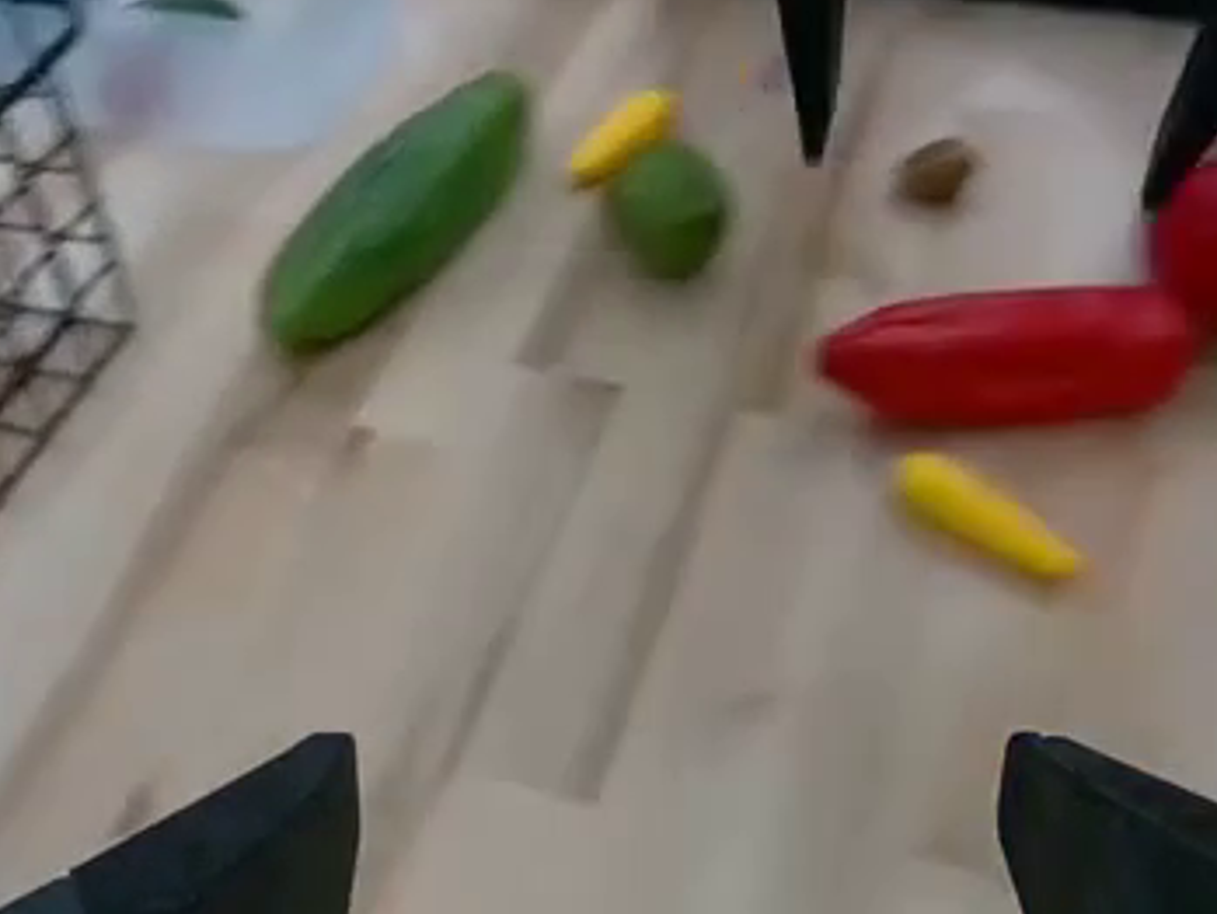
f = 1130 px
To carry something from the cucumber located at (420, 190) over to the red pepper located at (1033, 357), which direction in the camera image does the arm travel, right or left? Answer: Right
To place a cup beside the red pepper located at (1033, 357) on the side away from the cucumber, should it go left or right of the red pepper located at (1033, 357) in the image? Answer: Right
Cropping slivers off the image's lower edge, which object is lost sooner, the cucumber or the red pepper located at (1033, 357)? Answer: The red pepper
